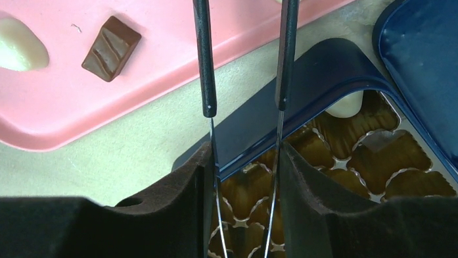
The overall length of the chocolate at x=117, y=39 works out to 4 cm.
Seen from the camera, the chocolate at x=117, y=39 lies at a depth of 16 cm.
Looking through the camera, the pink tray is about 21 cm away.
